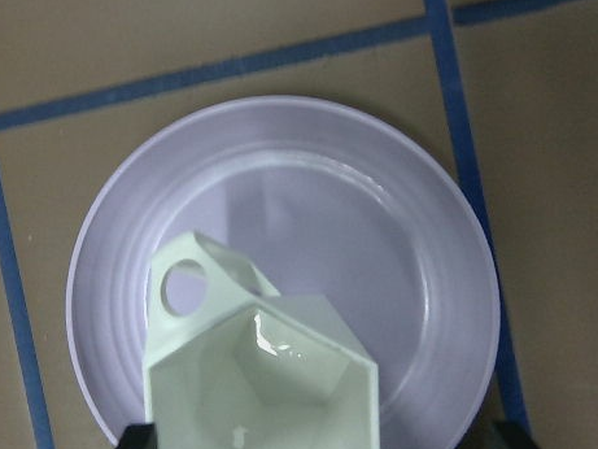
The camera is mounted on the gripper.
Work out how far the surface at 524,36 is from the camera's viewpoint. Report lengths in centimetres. 27.4 cm
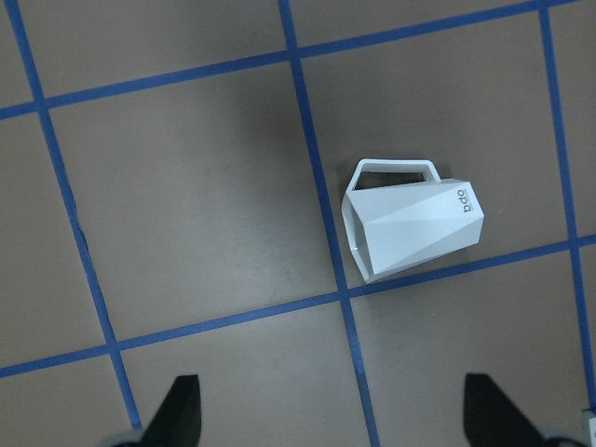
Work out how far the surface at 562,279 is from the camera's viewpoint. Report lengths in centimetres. 46.0 cm
